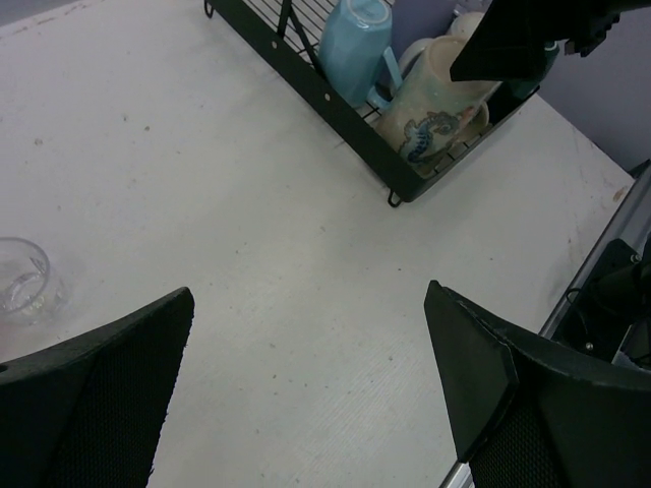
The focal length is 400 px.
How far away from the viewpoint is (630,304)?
447 mm

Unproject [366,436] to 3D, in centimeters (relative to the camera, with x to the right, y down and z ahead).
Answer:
(3.4, 18.4, 38.3)

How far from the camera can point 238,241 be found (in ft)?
1.400

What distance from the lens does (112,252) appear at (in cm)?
39.0

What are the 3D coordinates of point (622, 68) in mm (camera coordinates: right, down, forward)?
(444, -273, 601)

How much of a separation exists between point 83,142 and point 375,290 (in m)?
0.357

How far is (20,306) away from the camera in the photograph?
1.156ft

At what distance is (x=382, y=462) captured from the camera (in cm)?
37.8

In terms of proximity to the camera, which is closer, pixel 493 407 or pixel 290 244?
pixel 493 407

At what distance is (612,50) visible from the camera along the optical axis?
1.947 ft

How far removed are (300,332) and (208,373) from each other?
9.6 centimetres

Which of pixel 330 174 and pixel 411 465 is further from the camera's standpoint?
pixel 330 174

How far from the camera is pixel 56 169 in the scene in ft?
1.337

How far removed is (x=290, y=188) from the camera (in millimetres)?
467

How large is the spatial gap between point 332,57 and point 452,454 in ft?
1.445

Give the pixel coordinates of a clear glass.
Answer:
[21,291]

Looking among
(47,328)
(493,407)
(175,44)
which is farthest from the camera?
(175,44)

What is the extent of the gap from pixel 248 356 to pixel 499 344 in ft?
1.072
